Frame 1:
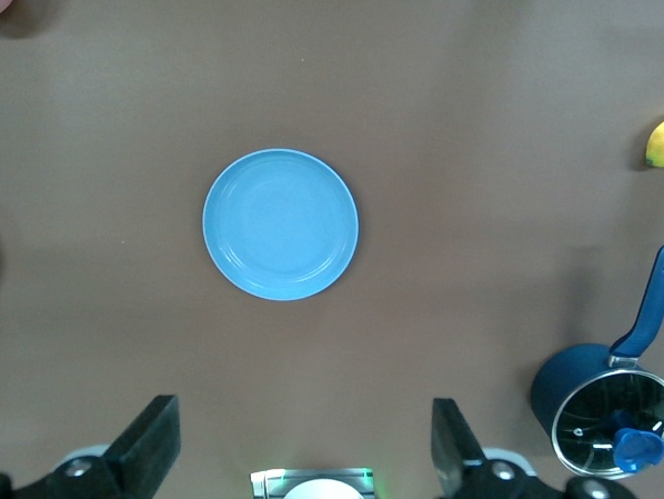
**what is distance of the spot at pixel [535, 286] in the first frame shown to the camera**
Roughly 23 inches.

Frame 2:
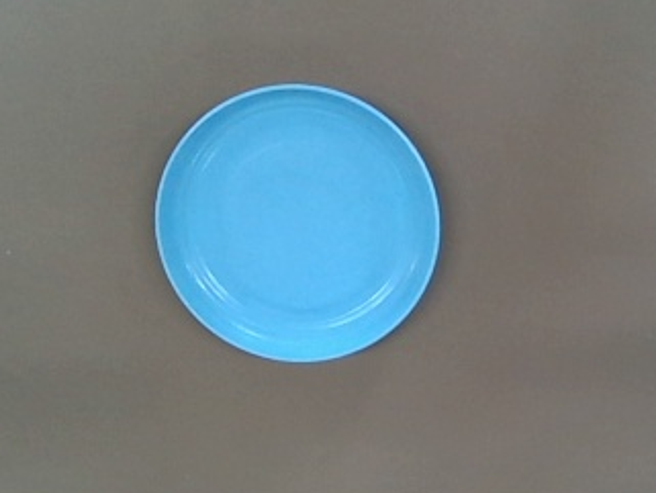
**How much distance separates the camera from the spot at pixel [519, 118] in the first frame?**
Roughly 21 inches.

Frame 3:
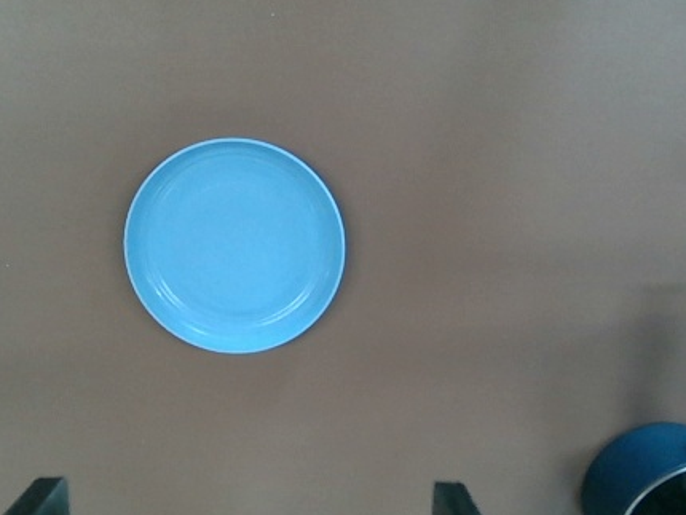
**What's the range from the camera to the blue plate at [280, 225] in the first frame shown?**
Roughly 22 inches.

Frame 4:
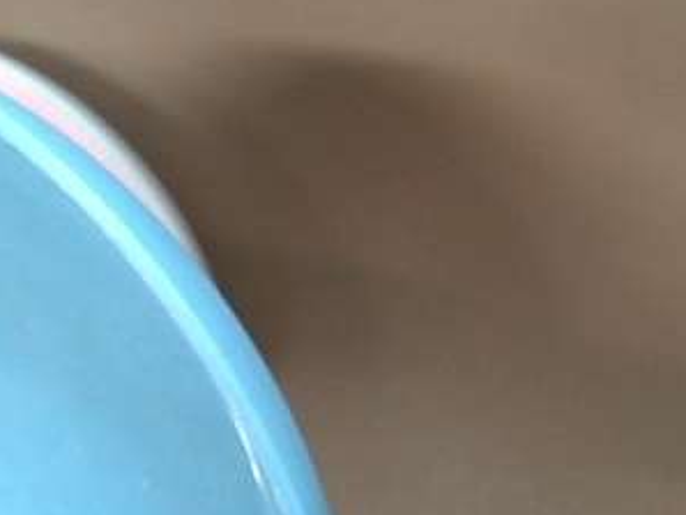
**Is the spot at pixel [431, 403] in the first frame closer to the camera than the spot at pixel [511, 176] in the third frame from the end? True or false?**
False.

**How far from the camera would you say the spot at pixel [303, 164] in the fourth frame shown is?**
Roughly 10 inches.

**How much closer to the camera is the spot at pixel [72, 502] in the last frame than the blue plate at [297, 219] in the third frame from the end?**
15 inches.

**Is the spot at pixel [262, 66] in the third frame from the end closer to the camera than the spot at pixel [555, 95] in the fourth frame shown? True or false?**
False.

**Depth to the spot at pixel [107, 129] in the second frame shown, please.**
Roughly 23 inches.

